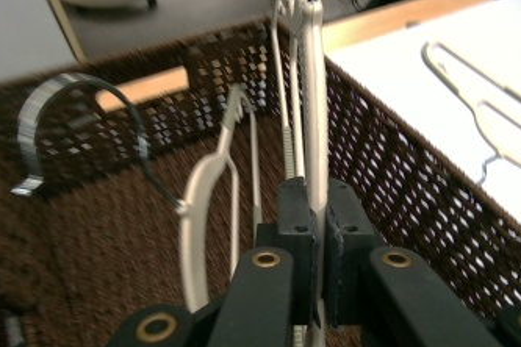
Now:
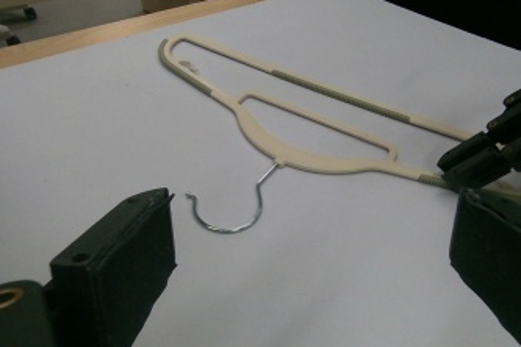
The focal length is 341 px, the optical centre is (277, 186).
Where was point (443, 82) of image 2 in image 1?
out of view
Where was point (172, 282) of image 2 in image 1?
hidden
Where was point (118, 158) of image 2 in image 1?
hidden
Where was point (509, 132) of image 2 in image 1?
out of view
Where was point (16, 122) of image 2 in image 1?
hidden
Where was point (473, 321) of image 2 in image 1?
out of view
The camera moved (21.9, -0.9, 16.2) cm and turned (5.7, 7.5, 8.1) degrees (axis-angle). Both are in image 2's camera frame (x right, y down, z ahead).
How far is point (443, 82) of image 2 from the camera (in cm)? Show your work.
In image 1: out of view, so can't triangulate
Estimated depth ≈ 37.8 cm
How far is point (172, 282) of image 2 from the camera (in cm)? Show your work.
In image 1: hidden, so can't triangulate
Estimated depth ≈ 19.5 cm
